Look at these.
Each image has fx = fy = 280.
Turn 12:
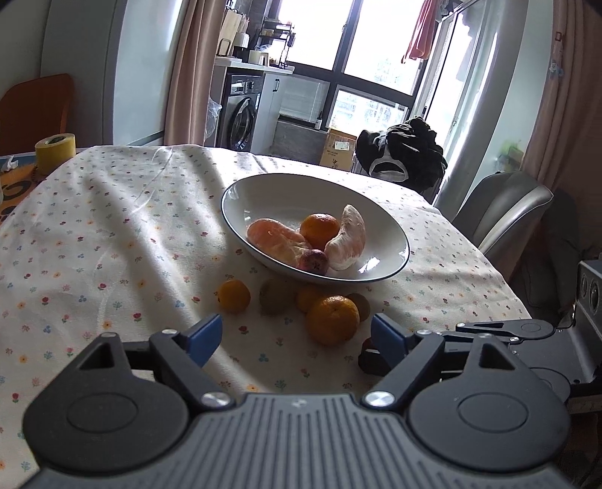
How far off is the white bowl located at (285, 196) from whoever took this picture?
approx. 353 millimeters
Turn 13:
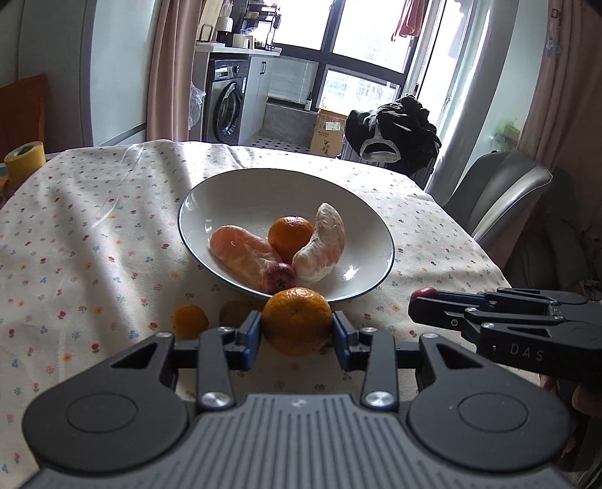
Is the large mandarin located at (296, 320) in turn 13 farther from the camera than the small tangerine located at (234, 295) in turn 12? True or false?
false
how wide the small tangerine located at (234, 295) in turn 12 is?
approx. 25 millimeters
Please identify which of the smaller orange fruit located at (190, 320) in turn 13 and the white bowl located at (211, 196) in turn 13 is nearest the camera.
the smaller orange fruit
